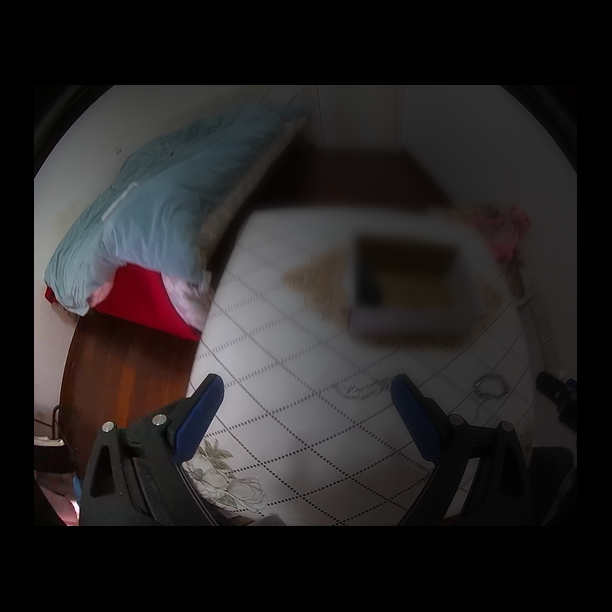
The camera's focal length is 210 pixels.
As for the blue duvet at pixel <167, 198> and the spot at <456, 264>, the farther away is the blue duvet at pixel <167, 198>.
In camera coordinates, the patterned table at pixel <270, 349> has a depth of 27.4 centimetres.
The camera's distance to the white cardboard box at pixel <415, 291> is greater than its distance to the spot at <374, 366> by 4.3 centimetres.
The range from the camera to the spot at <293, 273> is 33.8 centimetres.
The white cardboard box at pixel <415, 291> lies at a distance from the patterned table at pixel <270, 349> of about 22.8 centimetres.
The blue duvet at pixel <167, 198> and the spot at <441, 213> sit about 97.7 centimetres from each other.
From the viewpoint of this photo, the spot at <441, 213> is 72.2 centimetres away.
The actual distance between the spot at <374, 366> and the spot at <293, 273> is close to 19.0 centimetres.
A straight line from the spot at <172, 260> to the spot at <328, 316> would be 31.0 centimetres long.
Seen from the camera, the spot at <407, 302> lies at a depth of 28.5 centimetres.
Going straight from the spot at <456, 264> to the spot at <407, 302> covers 10.4 centimetres.
